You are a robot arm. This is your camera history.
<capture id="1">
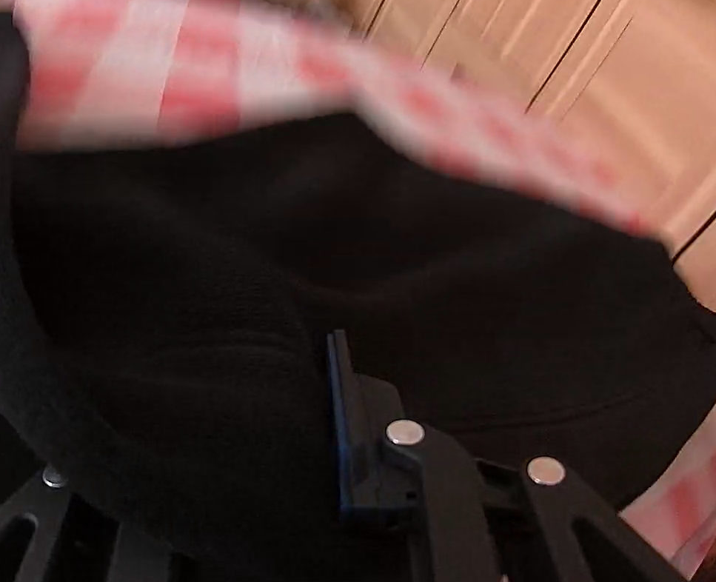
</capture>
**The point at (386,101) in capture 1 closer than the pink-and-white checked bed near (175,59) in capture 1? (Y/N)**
N

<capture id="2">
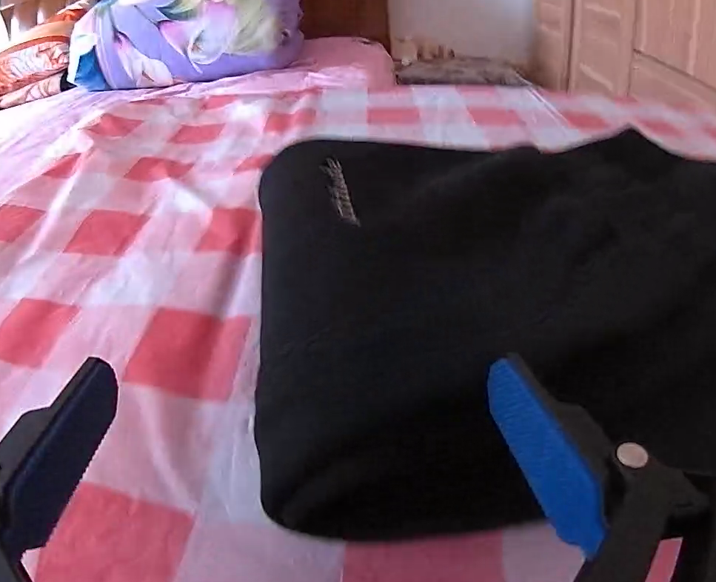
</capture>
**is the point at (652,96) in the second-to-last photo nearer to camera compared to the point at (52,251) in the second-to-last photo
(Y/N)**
N

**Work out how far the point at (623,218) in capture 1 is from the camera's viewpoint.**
It's about 536 millimetres away.

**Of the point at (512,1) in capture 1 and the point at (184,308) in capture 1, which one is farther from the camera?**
I'd go with the point at (512,1) in capture 1.

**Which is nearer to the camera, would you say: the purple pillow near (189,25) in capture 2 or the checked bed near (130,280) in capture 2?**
The checked bed is closest.

